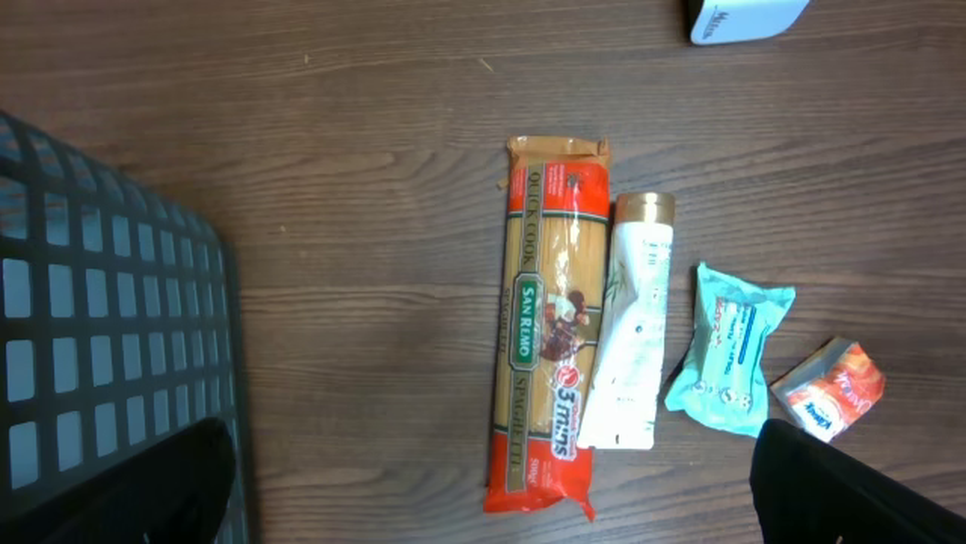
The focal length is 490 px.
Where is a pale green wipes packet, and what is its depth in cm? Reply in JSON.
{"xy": [719, 390], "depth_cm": 39.6}
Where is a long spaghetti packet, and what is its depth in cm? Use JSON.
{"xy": [551, 296], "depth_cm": 40.1}
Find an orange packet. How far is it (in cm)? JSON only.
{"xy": [830, 390], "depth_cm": 38.5}
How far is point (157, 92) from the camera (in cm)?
47.6
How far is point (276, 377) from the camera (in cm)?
44.7
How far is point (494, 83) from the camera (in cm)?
45.8
